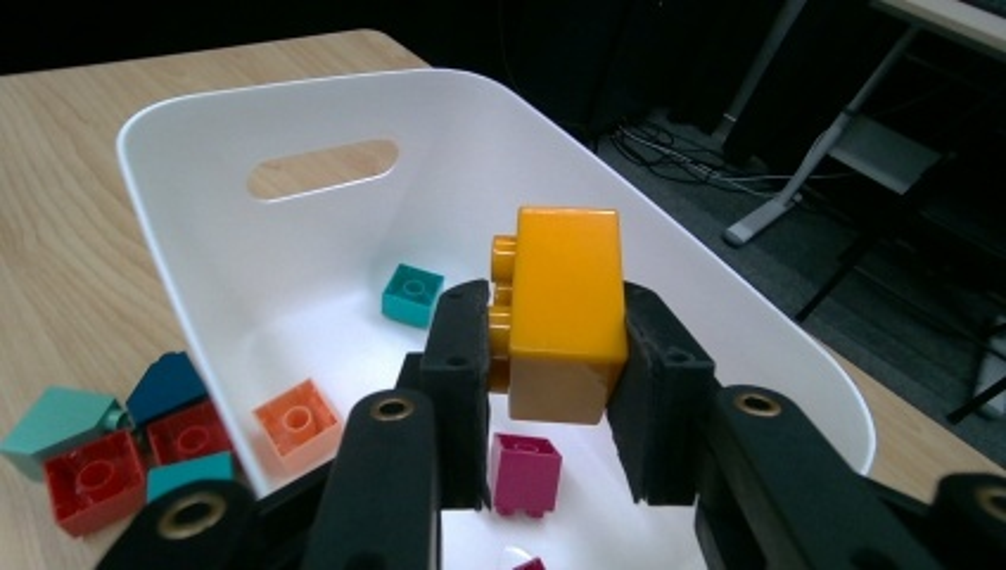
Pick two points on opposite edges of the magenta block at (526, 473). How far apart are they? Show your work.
Real span: about 3.7 cm
Endpoints: (523, 513), (530, 437)
Span in pixels = sqrt((530 - 523)^2 + (513 - 437)^2) = 76 px
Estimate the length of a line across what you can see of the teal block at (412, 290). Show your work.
Real span: about 3.6 cm
Endpoints: (402, 321), (420, 269)
Span in pixels = sqrt((420 - 402)^2 + (321 - 269)^2) = 55 px
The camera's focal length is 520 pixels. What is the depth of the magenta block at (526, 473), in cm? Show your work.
Distance from the camera = focal length * real span / span in pixels = 520 * 3.7 / 76 = 25.3 cm
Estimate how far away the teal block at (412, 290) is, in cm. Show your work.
Distance from the camera = focal length * real span / span in pixels = 520 * 3.6 / 55 = 34.0 cm
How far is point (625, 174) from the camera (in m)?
1.904
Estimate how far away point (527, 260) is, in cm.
9.6
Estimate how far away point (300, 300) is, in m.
0.317
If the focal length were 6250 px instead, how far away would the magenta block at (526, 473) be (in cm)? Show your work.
Distance from the camera = focal length * real span / span in pixels = 6250 * 3.7 / 76 = 304.3 cm
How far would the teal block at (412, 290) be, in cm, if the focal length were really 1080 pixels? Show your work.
Distance from the camera = focal length * real span / span in pixels = 1080 * 3.6 / 55 = 70.7 cm
